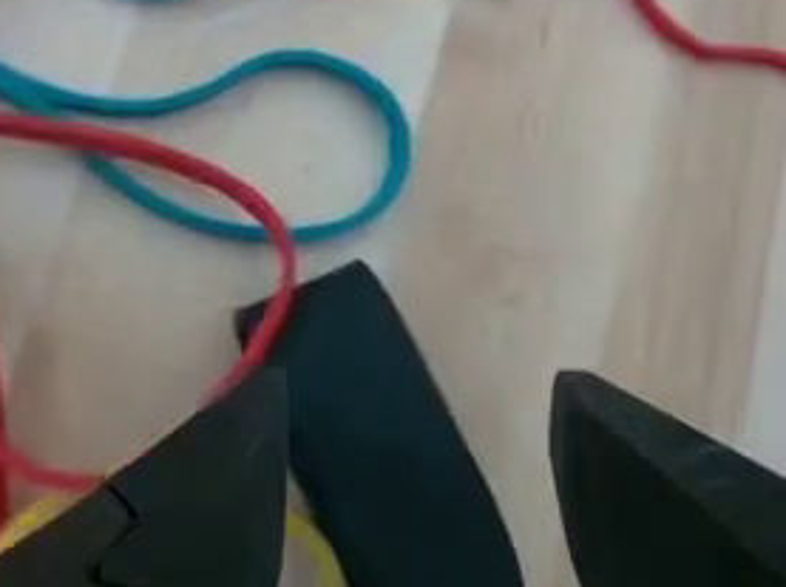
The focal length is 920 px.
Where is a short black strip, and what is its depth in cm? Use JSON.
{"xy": [375, 472], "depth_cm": 12.0}
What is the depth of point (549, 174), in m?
0.153
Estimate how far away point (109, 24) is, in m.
0.126
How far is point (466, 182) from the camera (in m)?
0.147
